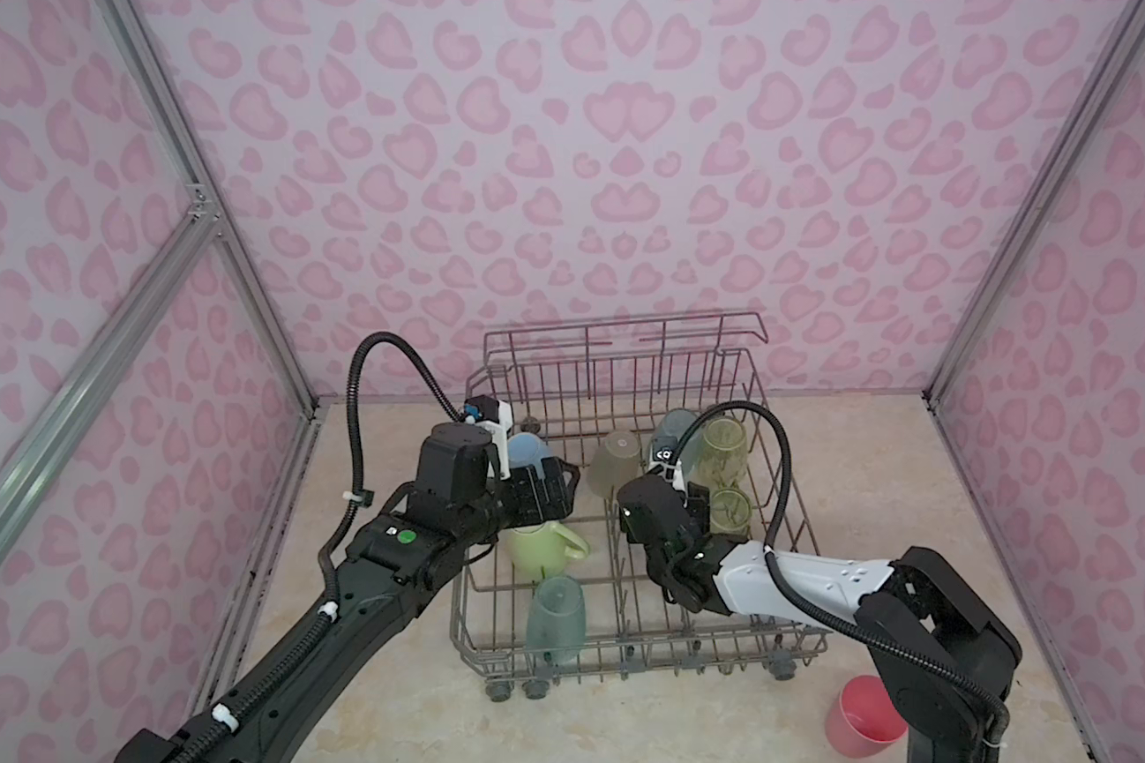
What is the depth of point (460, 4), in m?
0.794
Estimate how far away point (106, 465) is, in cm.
77.9
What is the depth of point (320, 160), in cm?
92.3
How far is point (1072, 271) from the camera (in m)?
0.933
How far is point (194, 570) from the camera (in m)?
0.939
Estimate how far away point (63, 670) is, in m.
0.715
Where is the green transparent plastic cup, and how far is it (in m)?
(723, 456), 1.005 m
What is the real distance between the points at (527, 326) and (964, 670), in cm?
83.6
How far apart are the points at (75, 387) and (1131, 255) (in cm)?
124.3
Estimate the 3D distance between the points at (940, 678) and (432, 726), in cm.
63.1
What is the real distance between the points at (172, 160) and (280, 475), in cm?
52.2
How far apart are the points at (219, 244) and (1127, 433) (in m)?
1.280
